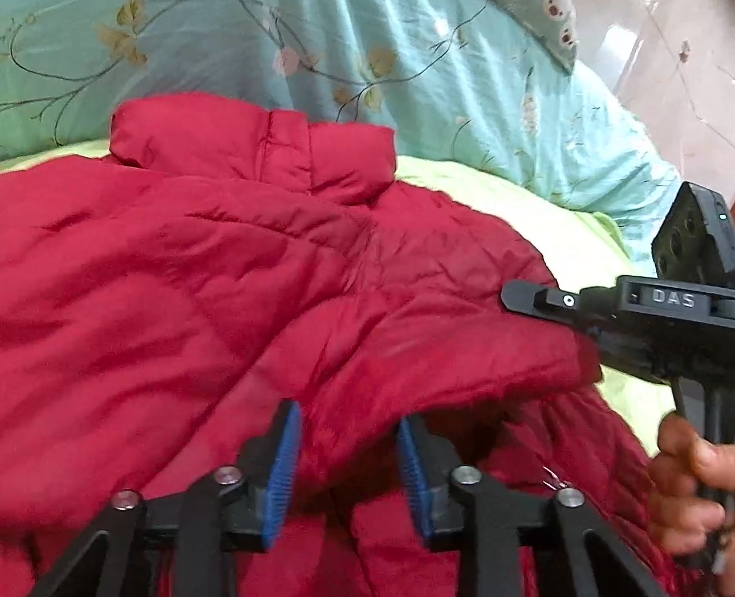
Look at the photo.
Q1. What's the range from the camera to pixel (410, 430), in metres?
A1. about 0.099 m

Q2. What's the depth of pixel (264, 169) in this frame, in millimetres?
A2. about 254 mm

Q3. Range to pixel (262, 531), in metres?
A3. about 0.060 m

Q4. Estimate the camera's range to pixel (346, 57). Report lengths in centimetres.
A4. about 30.5 cm

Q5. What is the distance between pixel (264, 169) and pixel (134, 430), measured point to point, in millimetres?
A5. about 217 mm

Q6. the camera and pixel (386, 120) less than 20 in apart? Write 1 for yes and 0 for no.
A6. 1

